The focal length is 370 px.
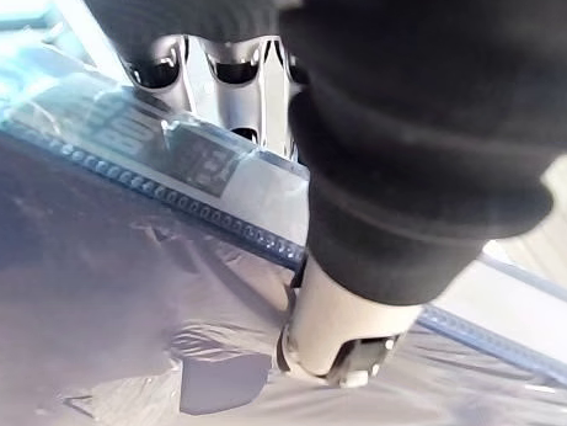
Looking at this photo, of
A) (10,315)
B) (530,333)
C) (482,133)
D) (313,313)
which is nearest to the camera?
(482,133)

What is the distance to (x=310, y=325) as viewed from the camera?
87 millimetres

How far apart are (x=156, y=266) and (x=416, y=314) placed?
0.069 meters

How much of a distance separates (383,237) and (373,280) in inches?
0.40

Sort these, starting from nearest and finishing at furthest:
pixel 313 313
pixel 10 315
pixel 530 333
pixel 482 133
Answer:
pixel 482 133 → pixel 313 313 → pixel 530 333 → pixel 10 315

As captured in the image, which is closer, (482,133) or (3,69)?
(482,133)

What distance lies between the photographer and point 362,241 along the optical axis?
2.70 inches

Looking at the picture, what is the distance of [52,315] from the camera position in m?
0.125

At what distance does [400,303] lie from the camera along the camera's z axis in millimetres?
74

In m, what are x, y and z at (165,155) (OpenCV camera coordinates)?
(-0.030, -0.015, 0.096)

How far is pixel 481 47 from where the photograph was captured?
5.6 centimetres

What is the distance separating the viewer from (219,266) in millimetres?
95

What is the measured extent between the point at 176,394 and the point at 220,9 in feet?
0.414

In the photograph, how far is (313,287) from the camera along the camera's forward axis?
0.273 ft

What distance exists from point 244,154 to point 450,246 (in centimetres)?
5.8

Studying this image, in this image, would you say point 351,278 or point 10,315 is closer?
point 351,278

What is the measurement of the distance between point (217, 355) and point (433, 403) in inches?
2.71

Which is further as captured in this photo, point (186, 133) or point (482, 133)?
point (186, 133)

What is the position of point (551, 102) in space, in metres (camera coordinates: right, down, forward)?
(0.035, -0.014, 0.048)

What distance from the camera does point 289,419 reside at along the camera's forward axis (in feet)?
0.416

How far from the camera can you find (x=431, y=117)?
0.061 metres

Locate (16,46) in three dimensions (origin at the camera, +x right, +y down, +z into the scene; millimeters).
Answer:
(-73, -46, 106)

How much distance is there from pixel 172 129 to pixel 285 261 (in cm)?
4.6
